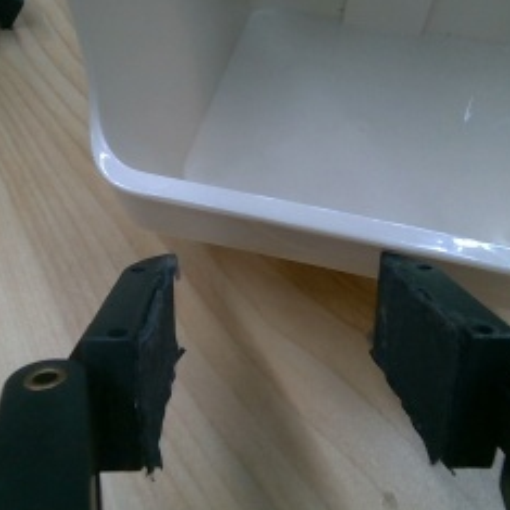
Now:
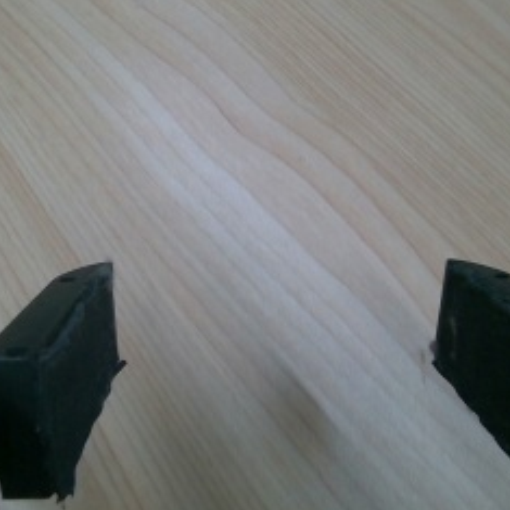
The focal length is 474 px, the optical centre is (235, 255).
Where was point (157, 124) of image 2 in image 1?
out of view
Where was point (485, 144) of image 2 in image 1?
out of view
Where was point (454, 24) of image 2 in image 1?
out of view
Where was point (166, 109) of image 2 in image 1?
out of view
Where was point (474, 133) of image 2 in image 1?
out of view
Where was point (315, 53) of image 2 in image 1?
out of view
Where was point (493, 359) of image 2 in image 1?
on the gripper
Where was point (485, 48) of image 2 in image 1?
out of view
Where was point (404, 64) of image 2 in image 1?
out of view
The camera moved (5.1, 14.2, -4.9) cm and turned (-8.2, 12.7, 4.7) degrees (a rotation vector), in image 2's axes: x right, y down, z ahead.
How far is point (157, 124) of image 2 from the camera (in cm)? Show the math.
In image 1: out of view, so can't triangulate
Estimated depth ≈ 16.9 cm
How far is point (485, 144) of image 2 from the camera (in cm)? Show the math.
In image 1: out of view, so can't triangulate
Estimated depth ≈ 19.0 cm
